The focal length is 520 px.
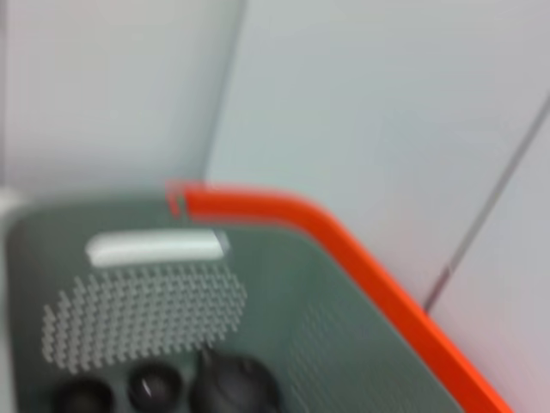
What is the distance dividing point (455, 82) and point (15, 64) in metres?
0.456

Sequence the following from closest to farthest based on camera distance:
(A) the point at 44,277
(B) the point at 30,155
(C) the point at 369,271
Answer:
1. (A) the point at 44,277
2. (C) the point at 369,271
3. (B) the point at 30,155

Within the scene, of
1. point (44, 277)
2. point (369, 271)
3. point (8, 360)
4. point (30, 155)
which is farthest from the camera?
point (30, 155)

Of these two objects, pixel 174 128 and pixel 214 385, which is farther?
pixel 174 128

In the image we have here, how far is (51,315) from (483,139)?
34.3cm

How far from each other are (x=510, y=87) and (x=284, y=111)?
0.872 feet

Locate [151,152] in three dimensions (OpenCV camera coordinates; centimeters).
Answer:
(-17.1, -7.6, 69.5)

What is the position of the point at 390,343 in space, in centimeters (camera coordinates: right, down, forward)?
(8.2, 10.0, 39.1)

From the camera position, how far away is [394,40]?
0.464 m

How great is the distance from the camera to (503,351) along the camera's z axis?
16.06 inches

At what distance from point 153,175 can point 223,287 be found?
1.034ft

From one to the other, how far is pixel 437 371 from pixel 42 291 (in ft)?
0.906

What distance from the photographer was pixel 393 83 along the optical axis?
46.7 centimetres

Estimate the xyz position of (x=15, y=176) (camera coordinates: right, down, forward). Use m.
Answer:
(-0.324, -0.041, 0.645)

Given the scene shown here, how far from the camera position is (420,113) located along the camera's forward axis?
446 mm

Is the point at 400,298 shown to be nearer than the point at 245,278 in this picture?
Yes

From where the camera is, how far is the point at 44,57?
57.7cm

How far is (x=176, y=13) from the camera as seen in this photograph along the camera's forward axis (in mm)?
601

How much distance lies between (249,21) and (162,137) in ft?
0.613

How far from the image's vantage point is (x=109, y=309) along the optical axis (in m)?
0.397

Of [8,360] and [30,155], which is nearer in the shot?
[8,360]

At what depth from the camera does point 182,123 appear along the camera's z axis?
0.686m

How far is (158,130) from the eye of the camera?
0.679 m
